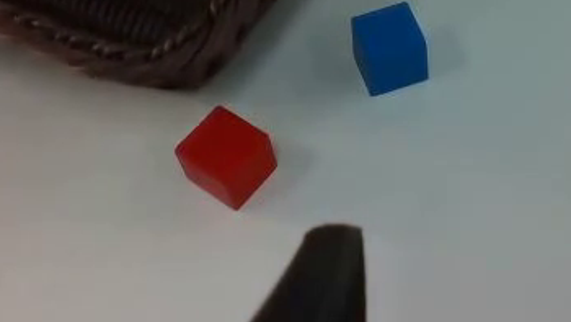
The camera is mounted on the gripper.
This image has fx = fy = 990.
[request] How wide is the small red block at pixel (229, 157) from the gripper's point of view?
[reply] About 1.5 in.
[request] Width across the small blue block at pixel (387, 35), please.
[reply] About 1.3 in.
[request] Could you estimate how far the small red block at pixel (229, 157) is from the camera?
[reply] About 16.9 in.
